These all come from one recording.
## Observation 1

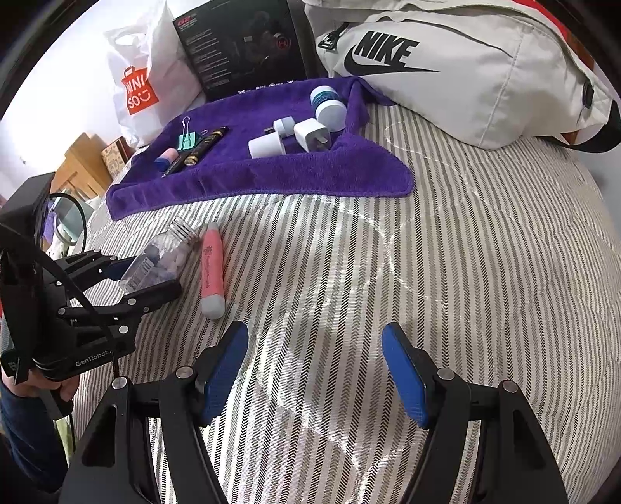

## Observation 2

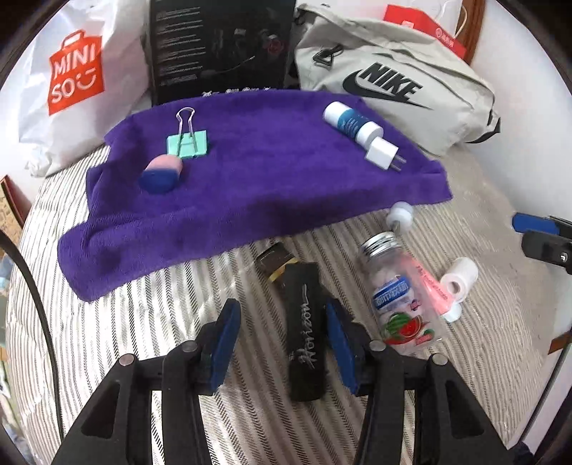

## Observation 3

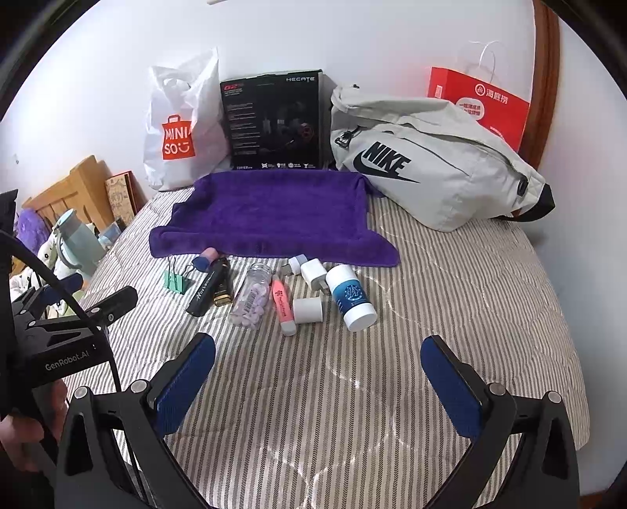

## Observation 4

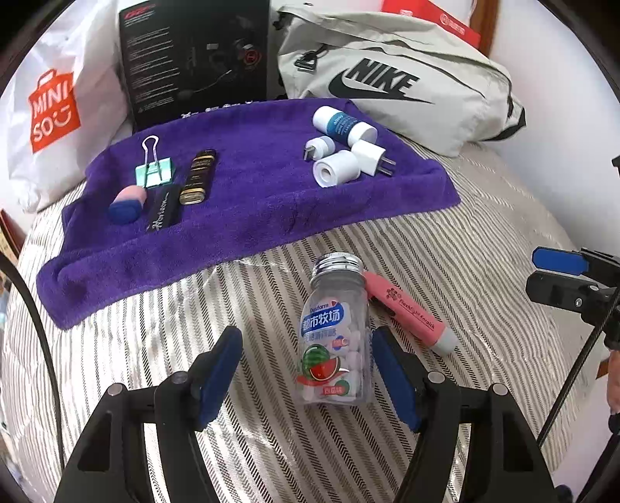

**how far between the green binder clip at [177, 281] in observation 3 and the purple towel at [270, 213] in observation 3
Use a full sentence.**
In the real scene, the green binder clip at [177, 281] in observation 3 and the purple towel at [270, 213] in observation 3 are separated by 7.8 in, point to point.

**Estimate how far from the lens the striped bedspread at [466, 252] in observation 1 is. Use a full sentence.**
Along the camera's viewing axis, the striped bedspread at [466, 252] in observation 1 is 5.7 in out.

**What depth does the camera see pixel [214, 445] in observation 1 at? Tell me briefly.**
Pixel [214, 445] in observation 1 sits 4.4 in from the camera.

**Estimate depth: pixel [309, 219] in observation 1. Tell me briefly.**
The depth at pixel [309, 219] in observation 1 is 7.2 in.

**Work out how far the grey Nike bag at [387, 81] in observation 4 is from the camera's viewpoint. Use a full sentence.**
The grey Nike bag at [387, 81] in observation 4 lies at roughly 9.0 in from the camera.

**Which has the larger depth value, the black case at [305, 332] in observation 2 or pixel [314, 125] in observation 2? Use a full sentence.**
Depth comparison of the black case at [305, 332] in observation 2 and pixel [314, 125] in observation 2: the farther is pixel [314, 125] in observation 2.

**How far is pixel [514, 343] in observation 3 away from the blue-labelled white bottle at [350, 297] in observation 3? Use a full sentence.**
distance from pixel [514, 343] in observation 3 to the blue-labelled white bottle at [350, 297] in observation 3 is roughly 9.5 in

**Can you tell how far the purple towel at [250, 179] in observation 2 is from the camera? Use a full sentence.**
The depth at the purple towel at [250, 179] in observation 2 is 7.2 in.

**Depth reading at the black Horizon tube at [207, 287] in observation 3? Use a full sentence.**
The black Horizon tube at [207, 287] in observation 3 appears at a camera distance of 11.5 in.

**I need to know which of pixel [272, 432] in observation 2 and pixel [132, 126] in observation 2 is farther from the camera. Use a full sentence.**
Depth comparison of pixel [272, 432] in observation 2 and pixel [132, 126] in observation 2: the farther is pixel [132, 126] in observation 2.

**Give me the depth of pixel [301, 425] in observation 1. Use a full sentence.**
Pixel [301, 425] in observation 1 appears at a camera distance of 4.5 in.

